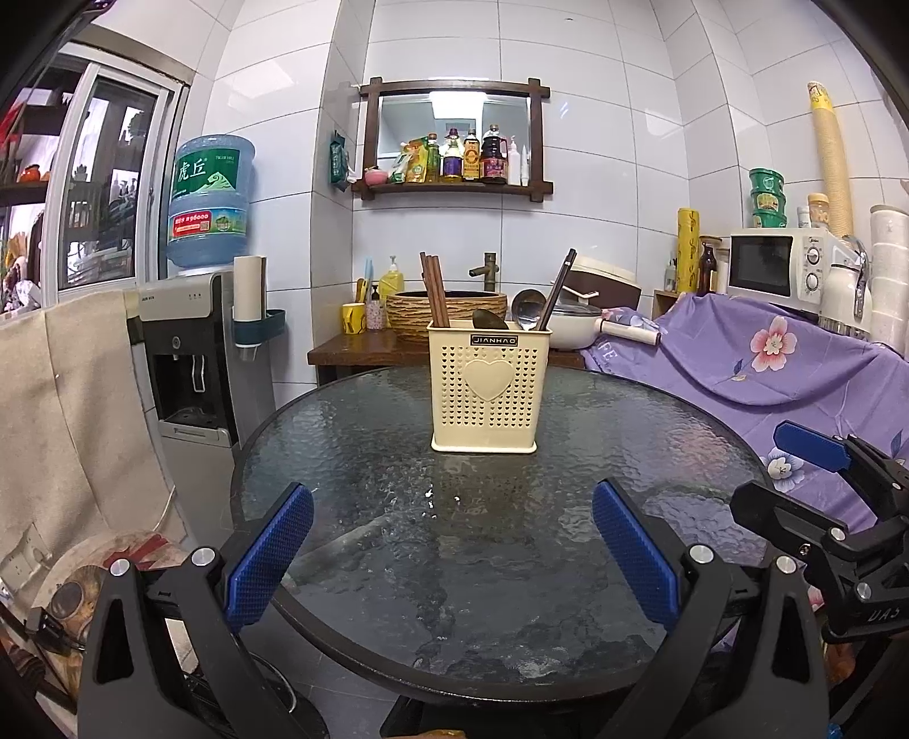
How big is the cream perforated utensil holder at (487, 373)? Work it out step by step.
Real size: about 13.0 cm
Edge pixels: (431, 385), (542, 387)
Apparent size = sqrt((542 - 431)^2 + (387 - 385)^2) = 111 px
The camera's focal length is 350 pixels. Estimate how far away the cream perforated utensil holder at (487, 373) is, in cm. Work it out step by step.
Depth = focal length * real size / apparent size = 350 * 13.0 / 111 = 41.0 cm
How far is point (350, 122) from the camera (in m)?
1.043
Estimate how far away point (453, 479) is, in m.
0.378
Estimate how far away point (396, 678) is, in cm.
14.9
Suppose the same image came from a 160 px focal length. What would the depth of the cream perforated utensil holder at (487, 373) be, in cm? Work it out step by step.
Depth = focal length * real size / apparent size = 160 * 13.0 / 111 = 18.7 cm
